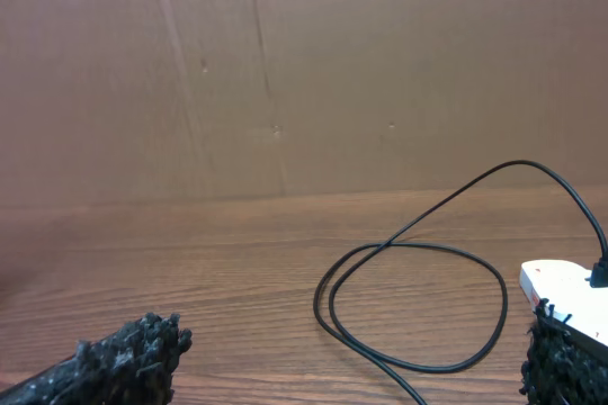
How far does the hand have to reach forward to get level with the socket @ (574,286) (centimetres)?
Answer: Roughly 17.3 cm.
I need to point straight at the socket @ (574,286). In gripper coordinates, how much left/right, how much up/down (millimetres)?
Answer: Go 179 mm right and 118 mm down.
